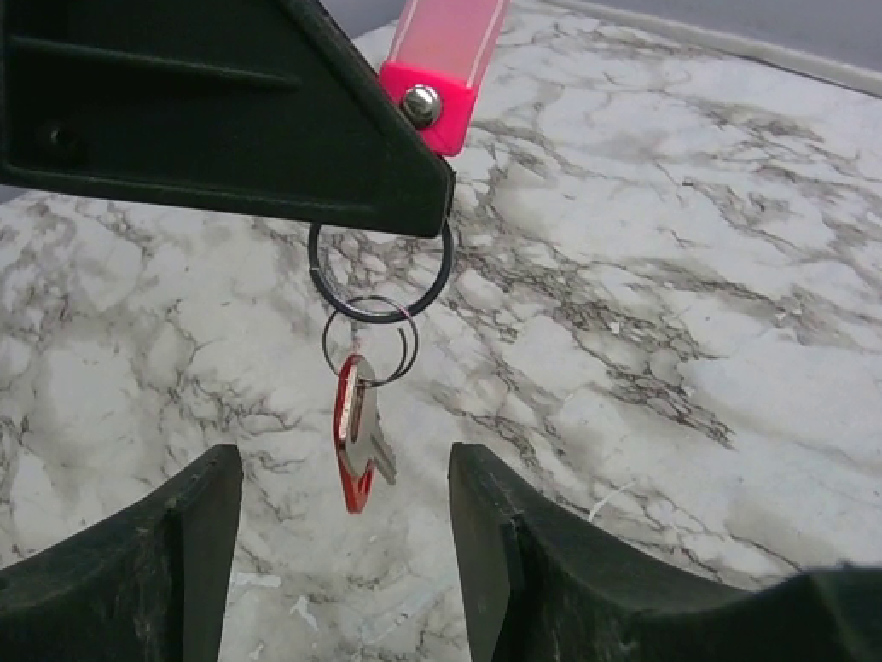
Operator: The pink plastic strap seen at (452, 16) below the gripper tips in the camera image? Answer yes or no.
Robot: no
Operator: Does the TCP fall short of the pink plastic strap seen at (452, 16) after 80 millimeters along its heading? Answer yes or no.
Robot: no
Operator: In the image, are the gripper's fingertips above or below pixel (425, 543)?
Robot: above
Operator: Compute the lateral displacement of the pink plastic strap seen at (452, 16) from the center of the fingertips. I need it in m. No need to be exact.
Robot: right by 0.02 meters
